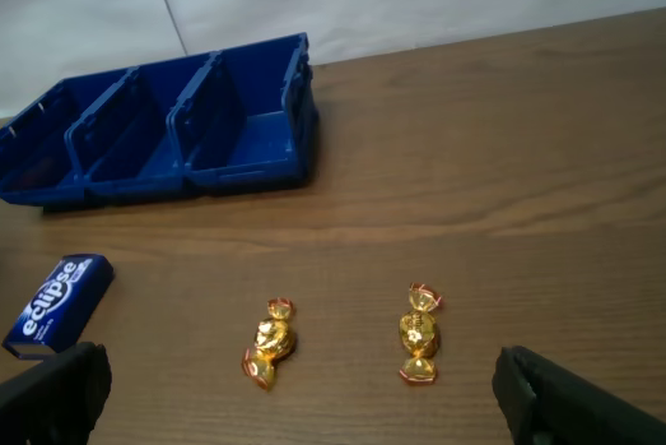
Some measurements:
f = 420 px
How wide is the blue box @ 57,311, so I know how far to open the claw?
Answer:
42 millimeters
